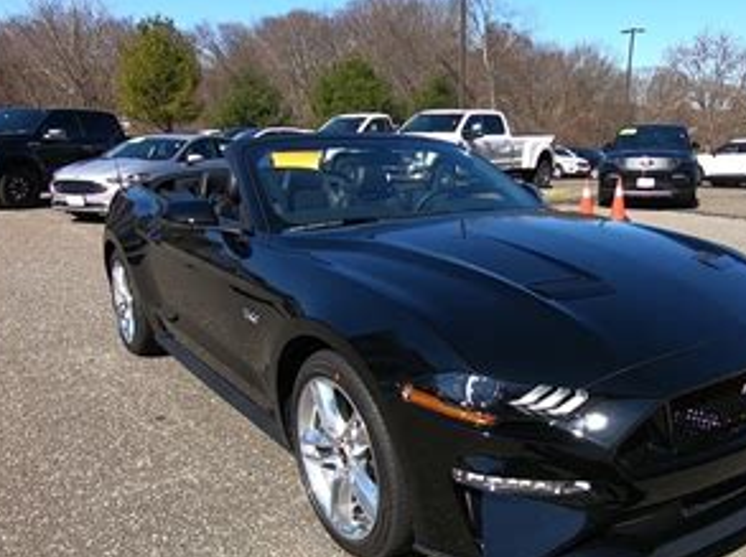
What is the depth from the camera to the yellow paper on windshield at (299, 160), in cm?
346.7
